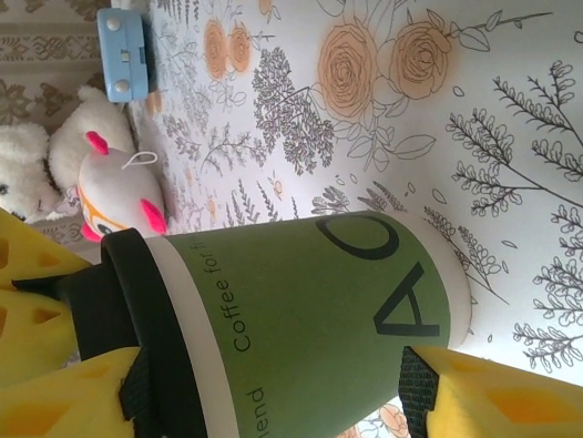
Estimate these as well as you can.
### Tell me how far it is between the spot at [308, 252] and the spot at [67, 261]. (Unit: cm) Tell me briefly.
About 7.1 cm.

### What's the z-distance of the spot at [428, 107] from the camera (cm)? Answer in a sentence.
The depth is 15.2 cm.

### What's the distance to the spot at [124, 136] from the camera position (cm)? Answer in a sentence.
It's roughly 57.1 cm from the lens.

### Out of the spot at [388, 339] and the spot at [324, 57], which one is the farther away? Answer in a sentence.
The spot at [324, 57], it's more distant.

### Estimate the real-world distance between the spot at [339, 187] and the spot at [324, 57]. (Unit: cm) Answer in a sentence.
They're about 6.1 cm apart.

